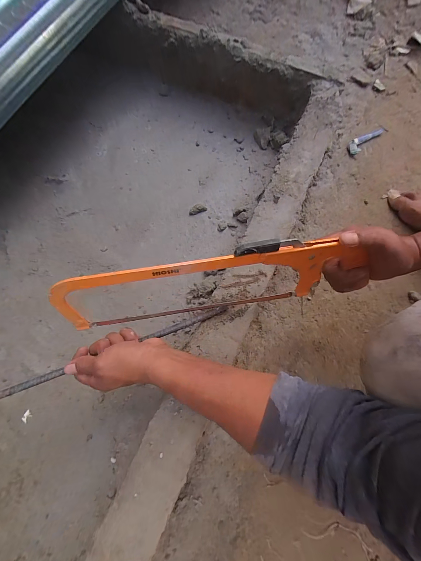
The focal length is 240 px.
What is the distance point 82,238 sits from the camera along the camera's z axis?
0.568m

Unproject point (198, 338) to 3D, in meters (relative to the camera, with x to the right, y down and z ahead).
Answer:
(-0.018, 0.090, 0.372)

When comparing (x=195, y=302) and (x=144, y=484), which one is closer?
(x=144, y=484)

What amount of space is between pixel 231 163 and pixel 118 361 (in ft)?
1.858

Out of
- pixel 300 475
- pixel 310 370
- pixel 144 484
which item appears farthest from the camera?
pixel 310 370

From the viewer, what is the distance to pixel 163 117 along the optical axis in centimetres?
69.2

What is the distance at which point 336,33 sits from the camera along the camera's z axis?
0.850m

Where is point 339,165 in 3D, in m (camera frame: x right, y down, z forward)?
(0.334, -0.296, 0.619)

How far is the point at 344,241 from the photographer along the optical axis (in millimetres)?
291

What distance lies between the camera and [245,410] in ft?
0.866

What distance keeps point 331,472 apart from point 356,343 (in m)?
0.350

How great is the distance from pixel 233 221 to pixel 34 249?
470 mm

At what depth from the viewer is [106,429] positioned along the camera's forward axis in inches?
17.19

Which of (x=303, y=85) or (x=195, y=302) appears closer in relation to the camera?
(x=195, y=302)

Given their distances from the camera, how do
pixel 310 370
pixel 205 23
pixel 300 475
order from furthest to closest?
1. pixel 205 23
2. pixel 310 370
3. pixel 300 475

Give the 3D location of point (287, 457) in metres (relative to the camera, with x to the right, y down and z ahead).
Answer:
(0.073, 0.168, 0.228)

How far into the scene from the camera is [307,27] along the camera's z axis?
2.766ft

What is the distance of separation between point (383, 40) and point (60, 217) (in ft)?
4.014

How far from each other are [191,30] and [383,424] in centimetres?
83.3

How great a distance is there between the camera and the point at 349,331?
500 millimetres

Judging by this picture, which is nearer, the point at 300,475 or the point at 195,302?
the point at 300,475

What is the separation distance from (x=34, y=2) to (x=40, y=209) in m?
0.412

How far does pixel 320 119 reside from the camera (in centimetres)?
53.2
